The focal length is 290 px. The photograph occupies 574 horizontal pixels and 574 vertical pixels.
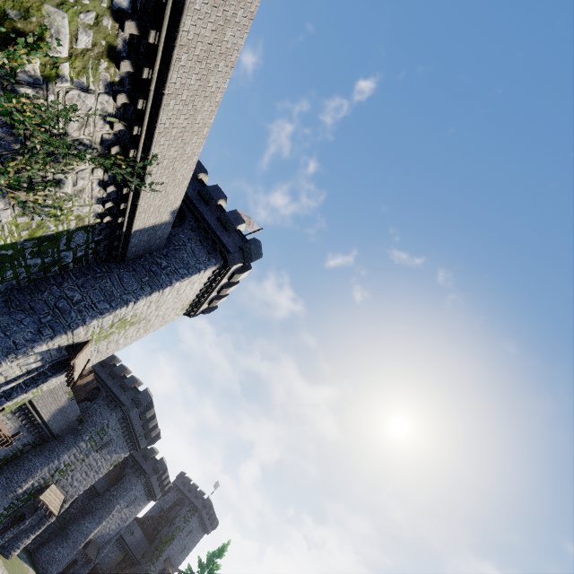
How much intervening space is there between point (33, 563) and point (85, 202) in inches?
1978

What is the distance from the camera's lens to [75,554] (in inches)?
1580

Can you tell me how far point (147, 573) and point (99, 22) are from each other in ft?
273

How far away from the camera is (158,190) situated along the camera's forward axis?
496 inches

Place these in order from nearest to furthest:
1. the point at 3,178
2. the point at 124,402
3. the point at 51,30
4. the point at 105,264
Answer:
the point at 51,30, the point at 3,178, the point at 105,264, the point at 124,402

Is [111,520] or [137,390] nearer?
[137,390]

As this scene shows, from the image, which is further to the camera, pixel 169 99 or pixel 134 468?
pixel 134 468

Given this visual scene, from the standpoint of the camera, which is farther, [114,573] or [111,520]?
[114,573]

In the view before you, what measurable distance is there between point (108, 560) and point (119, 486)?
756 inches

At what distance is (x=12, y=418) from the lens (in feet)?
77.2

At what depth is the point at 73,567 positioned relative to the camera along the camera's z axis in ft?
135

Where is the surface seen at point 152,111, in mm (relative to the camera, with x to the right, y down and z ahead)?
(-4534, -5890, 9641)

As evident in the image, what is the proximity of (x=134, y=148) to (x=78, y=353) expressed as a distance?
1139cm

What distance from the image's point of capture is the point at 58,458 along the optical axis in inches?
1161

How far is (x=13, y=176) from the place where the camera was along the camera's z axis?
846 cm

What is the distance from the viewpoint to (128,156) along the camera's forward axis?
1113cm

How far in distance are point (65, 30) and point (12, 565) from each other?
4712cm

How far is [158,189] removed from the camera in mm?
13188

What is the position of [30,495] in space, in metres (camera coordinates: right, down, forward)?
(-25.73, 20.96, 28.84)

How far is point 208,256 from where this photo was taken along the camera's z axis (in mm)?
20172

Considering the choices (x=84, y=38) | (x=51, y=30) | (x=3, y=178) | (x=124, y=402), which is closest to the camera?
(x=51, y=30)

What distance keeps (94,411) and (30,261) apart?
28.3 metres

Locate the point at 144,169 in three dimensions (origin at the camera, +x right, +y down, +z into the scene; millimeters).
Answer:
(-5700, -4729, 11508)
